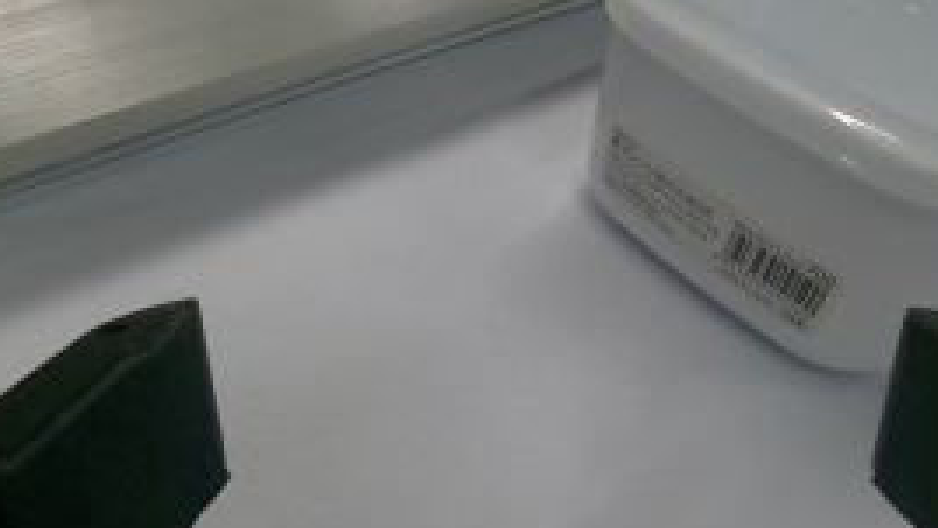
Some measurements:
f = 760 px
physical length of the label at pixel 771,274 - 0.067 meters
